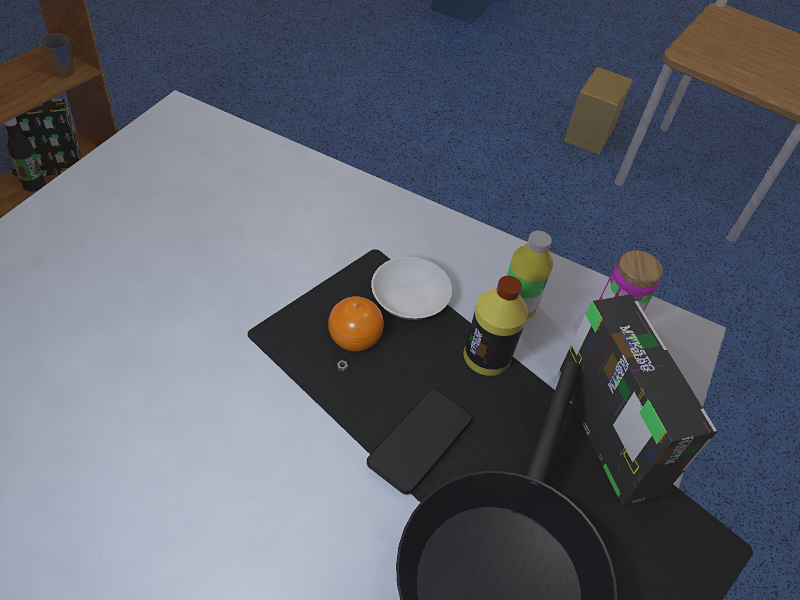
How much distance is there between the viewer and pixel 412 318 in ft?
3.35

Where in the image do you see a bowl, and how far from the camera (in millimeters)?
[411,288], 1090 millimeters

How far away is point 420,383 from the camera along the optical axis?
98.9 centimetres

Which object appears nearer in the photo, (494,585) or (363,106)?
(494,585)

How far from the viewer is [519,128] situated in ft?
8.17

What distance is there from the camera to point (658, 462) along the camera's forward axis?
0.82 meters

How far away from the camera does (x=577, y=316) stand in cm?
109.3

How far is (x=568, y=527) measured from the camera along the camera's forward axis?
853mm

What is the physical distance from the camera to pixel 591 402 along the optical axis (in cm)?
93.7

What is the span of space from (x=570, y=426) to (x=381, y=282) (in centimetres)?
33.5

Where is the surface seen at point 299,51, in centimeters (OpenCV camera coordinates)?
(-36.4, -90.0, 265.8)

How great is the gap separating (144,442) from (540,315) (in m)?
0.57

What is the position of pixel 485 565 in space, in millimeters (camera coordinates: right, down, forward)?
(97, 302, 834)

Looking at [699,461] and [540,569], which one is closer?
[540,569]

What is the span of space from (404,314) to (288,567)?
389 millimetres

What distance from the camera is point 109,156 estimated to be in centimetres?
121.8

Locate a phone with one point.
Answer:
(419,441)

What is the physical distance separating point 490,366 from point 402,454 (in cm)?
17.7

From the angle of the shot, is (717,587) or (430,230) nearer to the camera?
(717,587)
